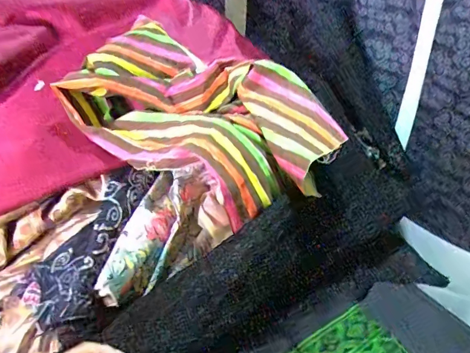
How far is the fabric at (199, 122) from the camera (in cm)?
54.2
